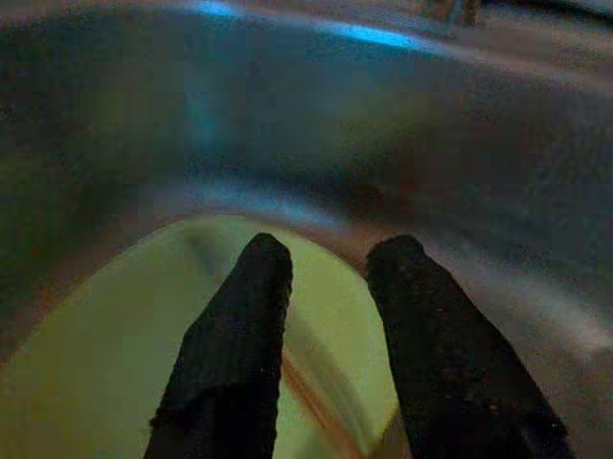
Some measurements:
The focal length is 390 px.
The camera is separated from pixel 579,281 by 11.4 inches.
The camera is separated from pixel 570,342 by 11.5 inches.
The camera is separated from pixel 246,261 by 3.3 inches.
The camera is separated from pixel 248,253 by 3.5 inches.
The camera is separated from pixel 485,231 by 12.3 inches.
